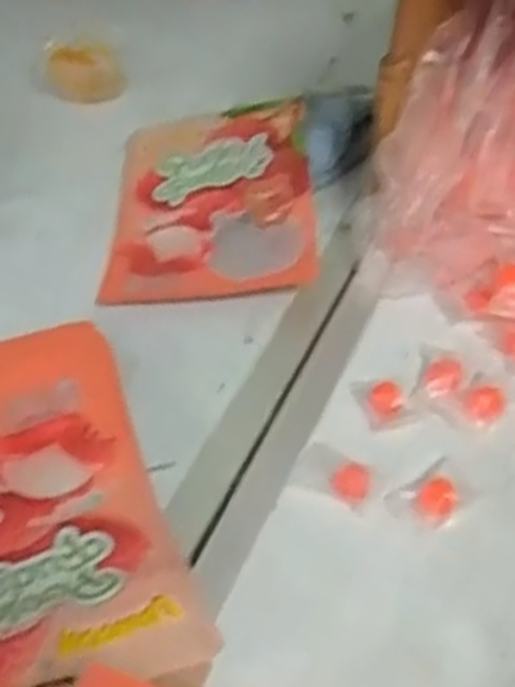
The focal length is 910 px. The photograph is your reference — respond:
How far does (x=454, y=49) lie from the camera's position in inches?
23.86

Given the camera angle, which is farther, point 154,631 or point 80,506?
point 80,506

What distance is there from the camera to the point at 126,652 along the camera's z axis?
40.9 centimetres

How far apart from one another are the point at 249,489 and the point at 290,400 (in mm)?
71

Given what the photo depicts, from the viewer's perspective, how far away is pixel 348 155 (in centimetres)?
73.7

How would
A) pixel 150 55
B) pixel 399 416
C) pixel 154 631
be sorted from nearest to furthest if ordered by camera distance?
1. pixel 154 631
2. pixel 399 416
3. pixel 150 55

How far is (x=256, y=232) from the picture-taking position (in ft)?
2.202

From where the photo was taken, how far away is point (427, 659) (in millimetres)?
467

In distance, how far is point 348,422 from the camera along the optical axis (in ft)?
1.840

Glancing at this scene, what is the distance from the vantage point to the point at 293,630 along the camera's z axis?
47.9cm

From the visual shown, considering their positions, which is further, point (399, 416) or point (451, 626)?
point (399, 416)

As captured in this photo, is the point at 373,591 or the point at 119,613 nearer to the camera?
the point at 119,613

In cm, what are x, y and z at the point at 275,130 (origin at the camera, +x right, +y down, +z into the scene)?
(1.5, -17.4, 73.4)

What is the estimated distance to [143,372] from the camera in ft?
1.952

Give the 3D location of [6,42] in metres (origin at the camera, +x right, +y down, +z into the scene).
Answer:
(-0.372, -0.445, 1.313)

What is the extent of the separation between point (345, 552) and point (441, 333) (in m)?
0.177

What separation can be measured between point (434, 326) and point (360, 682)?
0.247m

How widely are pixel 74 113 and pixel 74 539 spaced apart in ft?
1.721

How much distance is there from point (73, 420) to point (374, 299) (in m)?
0.229

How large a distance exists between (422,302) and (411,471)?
14.2 centimetres

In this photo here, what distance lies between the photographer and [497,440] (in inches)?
21.47

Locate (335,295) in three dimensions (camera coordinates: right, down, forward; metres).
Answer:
(0.056, -0.034, 0.646)

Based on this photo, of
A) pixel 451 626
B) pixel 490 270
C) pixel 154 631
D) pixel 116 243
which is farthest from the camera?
pixel 116 243
